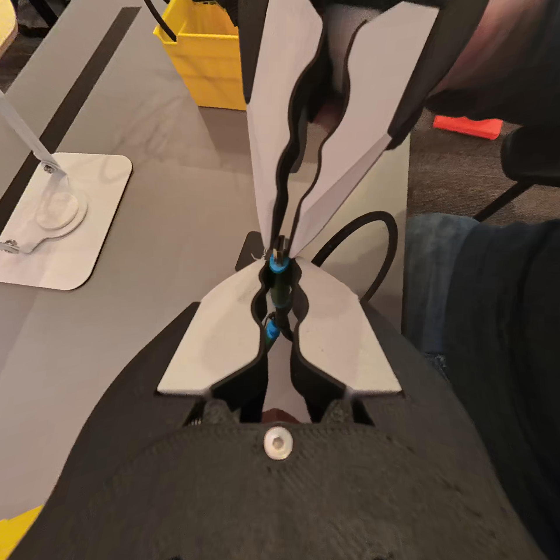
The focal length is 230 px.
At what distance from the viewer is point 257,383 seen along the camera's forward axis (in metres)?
0.073

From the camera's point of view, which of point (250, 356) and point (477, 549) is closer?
point (477, 549)

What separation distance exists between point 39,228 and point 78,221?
2.35 inches

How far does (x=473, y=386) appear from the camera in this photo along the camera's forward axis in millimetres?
231

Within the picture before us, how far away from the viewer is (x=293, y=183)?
0.338m

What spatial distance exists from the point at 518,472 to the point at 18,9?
12.102 feet

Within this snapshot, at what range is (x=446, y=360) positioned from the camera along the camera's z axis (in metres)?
0.255

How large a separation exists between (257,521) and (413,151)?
146.9 cm

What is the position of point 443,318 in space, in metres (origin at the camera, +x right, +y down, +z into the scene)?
(0.196, 0.047, 0.281)

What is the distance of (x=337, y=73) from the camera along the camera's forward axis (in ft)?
0.374

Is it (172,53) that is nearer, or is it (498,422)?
(498,422)

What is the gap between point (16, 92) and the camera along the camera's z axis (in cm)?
46.0

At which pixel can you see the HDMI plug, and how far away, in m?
(278,274), 0.120 m

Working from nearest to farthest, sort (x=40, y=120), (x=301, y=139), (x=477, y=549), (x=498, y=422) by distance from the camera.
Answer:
1. (x=477, y=549)
2. (x=301, y=139)
3. (x=498, y=422)
4. (x=40, y=120)

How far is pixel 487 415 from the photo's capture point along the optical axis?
21.9 cm

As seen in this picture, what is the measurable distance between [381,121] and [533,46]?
0.164 meters

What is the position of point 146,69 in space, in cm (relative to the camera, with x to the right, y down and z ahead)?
(-25.3, -40.0, 44.6)

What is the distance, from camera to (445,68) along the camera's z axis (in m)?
0.084
